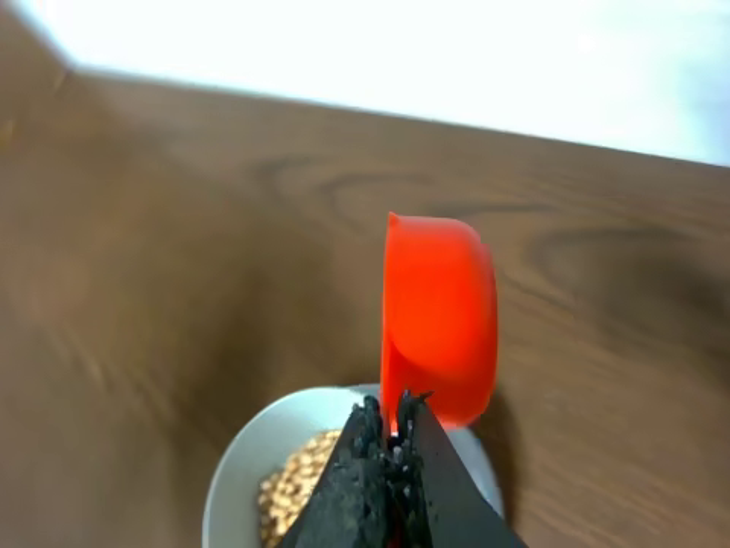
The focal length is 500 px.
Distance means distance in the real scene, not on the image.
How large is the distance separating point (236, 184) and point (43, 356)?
0.257 meters

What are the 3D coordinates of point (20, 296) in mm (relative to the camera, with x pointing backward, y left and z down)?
(-559, 386, 25)

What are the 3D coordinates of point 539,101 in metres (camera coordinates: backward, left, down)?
(-0.376, -0.135, -0.133)

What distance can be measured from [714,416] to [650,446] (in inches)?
1.55

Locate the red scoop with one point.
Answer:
(437, 311)

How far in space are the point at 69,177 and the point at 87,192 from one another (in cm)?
6.2

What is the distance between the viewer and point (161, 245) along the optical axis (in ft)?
1.694

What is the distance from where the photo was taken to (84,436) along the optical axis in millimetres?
428

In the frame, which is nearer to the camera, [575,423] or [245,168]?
[575,423]

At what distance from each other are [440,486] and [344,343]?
1.052 ft

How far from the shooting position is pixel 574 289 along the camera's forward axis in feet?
1.107

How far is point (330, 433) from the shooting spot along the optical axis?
296 millimetres

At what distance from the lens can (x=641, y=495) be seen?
0.267 metres

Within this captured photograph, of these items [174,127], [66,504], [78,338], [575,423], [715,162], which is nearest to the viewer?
[575,423]

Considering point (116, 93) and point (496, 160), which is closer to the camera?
point (496, 160)

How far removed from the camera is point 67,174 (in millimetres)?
659

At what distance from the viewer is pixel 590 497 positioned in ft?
0.902

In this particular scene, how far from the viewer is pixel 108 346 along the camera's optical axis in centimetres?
47.1
